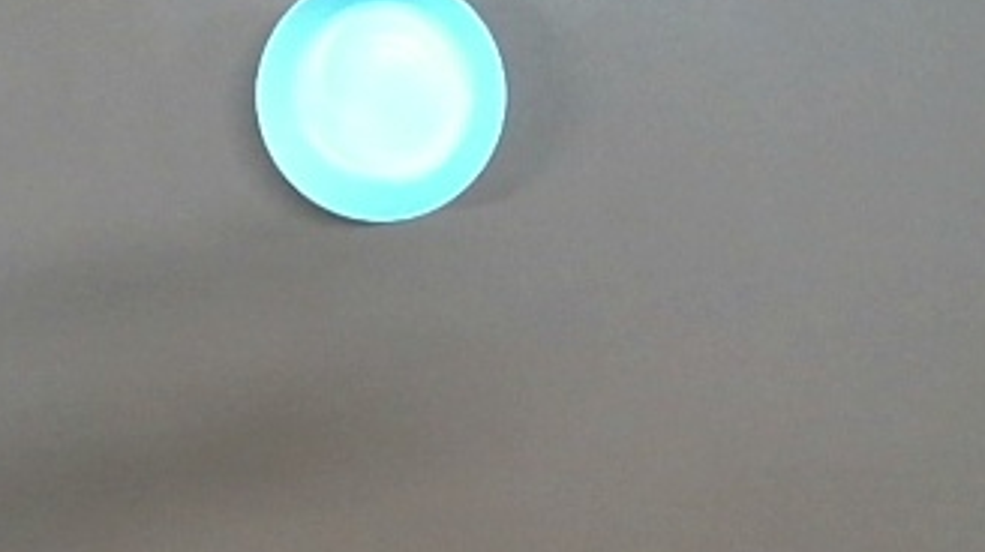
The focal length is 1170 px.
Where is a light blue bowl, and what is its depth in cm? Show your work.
Pixel: (382, 79)
Edge pixels: (256, 96), (506, 96)
Apparent size = 506 - 256 = 250 px
Actual size ≈ 12.2 cm
Depth = focal length · actual size / apparent size = 1170 · 12.2 / 250 = 57.1 cm
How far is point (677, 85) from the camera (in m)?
0.592
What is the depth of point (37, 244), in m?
0.619
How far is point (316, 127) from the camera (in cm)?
58.4
